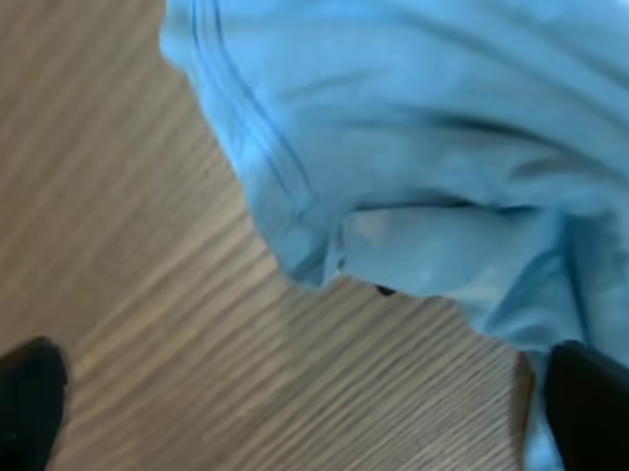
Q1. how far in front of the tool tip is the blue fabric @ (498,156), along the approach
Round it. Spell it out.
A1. nine centimetres

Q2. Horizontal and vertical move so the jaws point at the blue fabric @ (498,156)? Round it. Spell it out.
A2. six centimetres right, zero centimetres up

